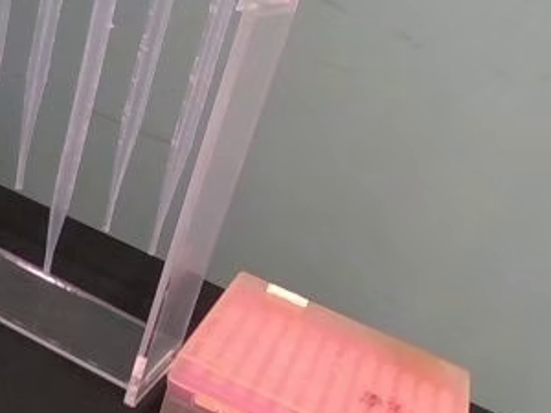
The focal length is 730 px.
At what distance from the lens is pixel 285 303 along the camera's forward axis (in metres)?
0.33

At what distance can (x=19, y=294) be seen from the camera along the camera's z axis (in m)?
0.35

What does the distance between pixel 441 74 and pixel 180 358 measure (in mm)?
435

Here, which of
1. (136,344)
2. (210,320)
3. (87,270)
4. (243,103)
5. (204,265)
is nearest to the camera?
(243,103)

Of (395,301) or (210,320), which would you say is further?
(395,301)

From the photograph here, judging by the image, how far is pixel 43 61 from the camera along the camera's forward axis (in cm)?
30.1

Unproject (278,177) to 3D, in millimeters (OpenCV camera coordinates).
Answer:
(2, -27, 705)

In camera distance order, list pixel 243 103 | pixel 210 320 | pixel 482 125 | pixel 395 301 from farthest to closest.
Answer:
pixel 395 301 → pixel 482 125 → pixel 210 320 → pixel 243 103

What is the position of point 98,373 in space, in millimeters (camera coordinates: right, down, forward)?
(-81, 77, 322)

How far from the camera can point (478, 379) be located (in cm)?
70.3

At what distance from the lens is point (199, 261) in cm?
31.3

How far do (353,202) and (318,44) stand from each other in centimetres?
14.7

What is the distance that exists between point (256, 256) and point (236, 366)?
1.495ft

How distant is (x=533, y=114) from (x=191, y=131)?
0.41 m

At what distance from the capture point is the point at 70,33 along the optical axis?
0.72m

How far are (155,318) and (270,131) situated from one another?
418mm

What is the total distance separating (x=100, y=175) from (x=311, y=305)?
0.48 m

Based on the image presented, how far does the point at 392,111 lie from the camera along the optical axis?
2.140 ft

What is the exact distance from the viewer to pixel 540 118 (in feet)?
2.04

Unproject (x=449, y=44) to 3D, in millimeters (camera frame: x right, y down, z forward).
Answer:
(144, -134, 625)

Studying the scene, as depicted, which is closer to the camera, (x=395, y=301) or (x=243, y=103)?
(x=243, y=103)

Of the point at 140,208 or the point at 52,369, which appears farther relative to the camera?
the point at 140,208

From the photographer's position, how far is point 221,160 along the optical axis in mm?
280
